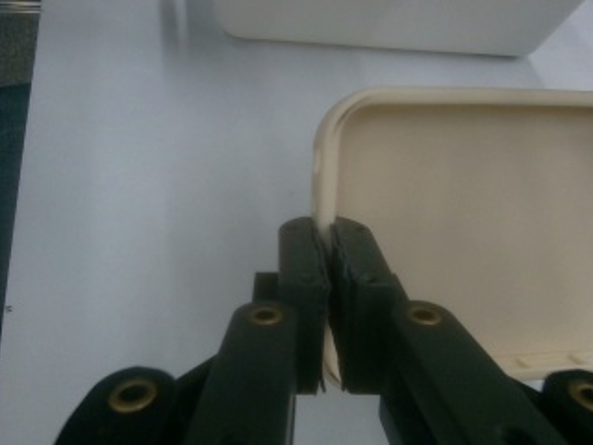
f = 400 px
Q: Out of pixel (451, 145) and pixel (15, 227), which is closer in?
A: pixel (451, 145)
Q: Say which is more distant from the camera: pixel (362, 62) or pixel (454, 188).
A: pixel (362, 62)
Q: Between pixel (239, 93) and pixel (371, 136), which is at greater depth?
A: pixel (239, 93)
